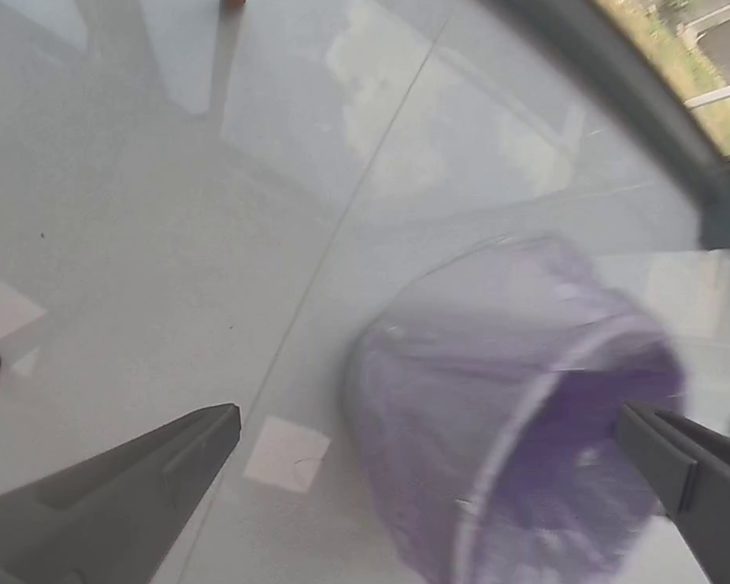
The distance between the lens and point (531, 90) is 46.1cm.
The photo places point (650, 170) at a depth of 55.9cm.
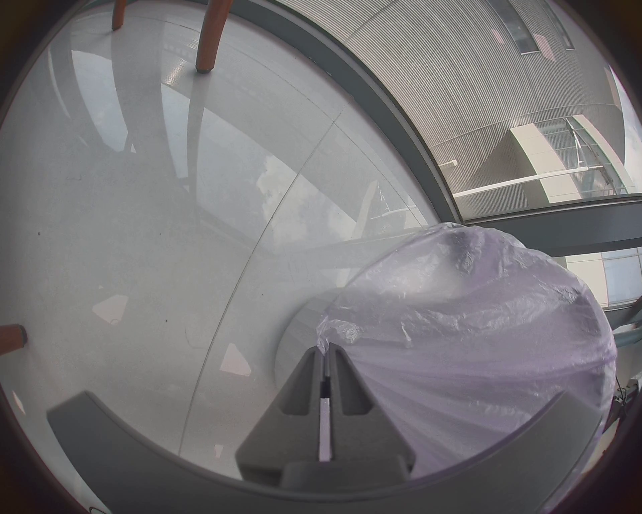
The distance between the lens and point (212, 113) is 13.5cm.
The photo places point (185, 291) at a depth of 12.1cm.
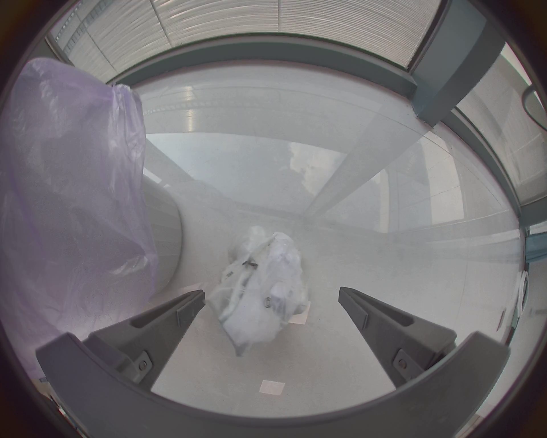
The distance between the lens and point (385, 285) is 15.9cm.
The photo places point (383, 157) at a depth of 19.0cm.
